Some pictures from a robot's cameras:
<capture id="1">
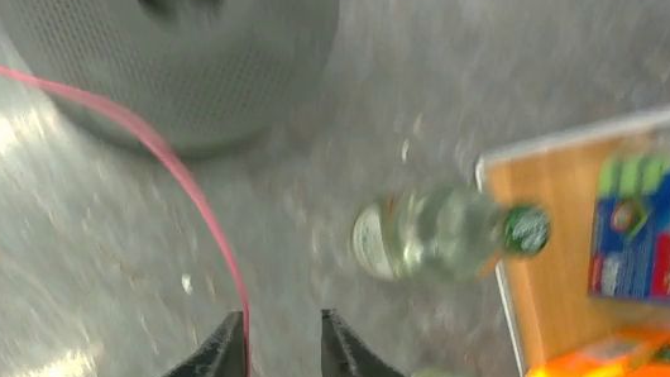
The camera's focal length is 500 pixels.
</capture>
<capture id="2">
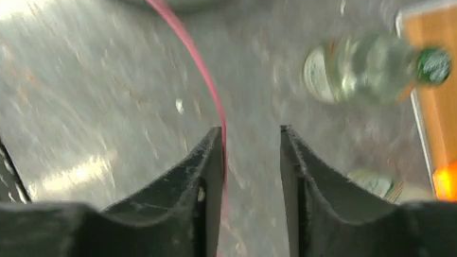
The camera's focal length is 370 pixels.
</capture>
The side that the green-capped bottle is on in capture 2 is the right.
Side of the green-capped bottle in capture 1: right.
